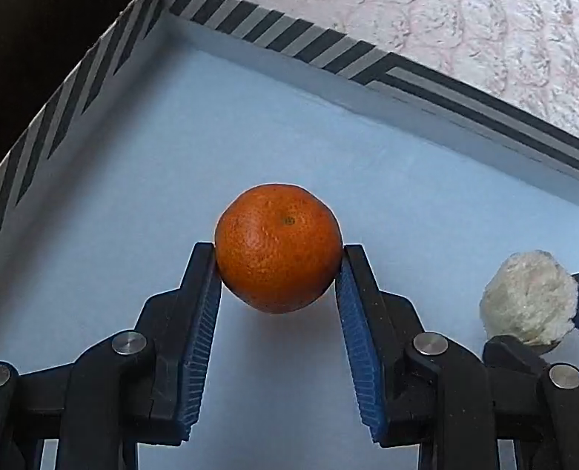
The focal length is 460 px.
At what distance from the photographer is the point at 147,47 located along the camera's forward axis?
0.170 m

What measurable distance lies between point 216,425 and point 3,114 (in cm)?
27.3

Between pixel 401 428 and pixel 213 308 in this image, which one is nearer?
pixel 401 428

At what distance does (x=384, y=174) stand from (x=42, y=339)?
14.0 centimetres

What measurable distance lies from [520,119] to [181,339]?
0.139 meters

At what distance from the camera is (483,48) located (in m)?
0.209

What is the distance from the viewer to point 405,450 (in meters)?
0.139

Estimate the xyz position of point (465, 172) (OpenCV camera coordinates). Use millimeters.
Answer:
(72, -24, 177)

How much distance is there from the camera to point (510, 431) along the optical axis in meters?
0.072

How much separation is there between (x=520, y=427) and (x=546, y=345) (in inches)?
2.10

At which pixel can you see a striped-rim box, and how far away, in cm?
(431, 97), 16.0 cm

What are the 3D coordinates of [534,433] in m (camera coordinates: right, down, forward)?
(0.045, 0.039, 0.071)

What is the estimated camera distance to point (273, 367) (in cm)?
14.6

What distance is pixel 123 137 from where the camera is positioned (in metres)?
0.168

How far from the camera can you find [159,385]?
0.076m

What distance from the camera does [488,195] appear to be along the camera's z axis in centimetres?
17.5

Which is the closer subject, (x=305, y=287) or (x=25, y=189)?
(x=305, y=287)

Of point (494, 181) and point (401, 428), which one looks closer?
point (401, 428)
